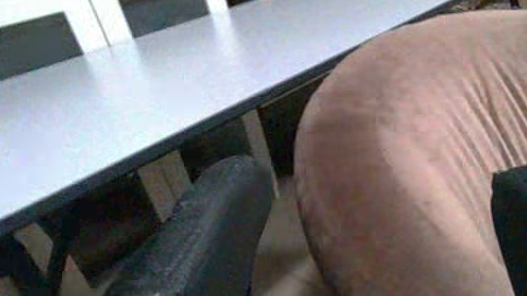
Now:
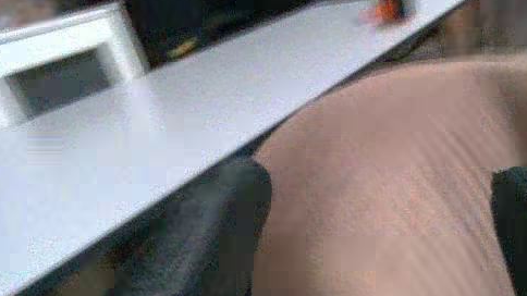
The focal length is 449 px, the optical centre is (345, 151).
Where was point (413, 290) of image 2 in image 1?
[449, 185]
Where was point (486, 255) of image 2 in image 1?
hidden
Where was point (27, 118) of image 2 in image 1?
[131, 38]
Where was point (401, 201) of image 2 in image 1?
[447, 119]
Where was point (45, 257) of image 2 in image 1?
[171, 124]
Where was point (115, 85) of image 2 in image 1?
[202, 17]
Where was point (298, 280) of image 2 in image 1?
[361, 152]
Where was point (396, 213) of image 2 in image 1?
[443, 127]
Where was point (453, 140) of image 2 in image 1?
[501, 79]
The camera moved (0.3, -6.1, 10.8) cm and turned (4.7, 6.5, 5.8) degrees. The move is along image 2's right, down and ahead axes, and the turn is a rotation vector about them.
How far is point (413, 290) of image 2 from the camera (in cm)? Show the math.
Same point in image 1: (449, 185)
Lens distortion: small
Without the rotation = (449, 185) rotated by (-4.7, -6.5, -5.8) degrees = (402, 213)
Disparity in y = 213 − 290 = -77 px
Pixels from centre = 213 − 151 = 62 px
Depth = (focal length × move down − pixels from centre × move ahead) / disparity = (449 × (-6.1) − 62 × 10.8) / (-77) = (-2738.9 − 669.6) / (-77) = -3408.5 / (-77) = 44.3 cm
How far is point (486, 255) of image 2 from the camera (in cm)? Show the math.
Same point in image 1: hidden, so can't triangulate
Estimated depth ≈ 60.8 cm
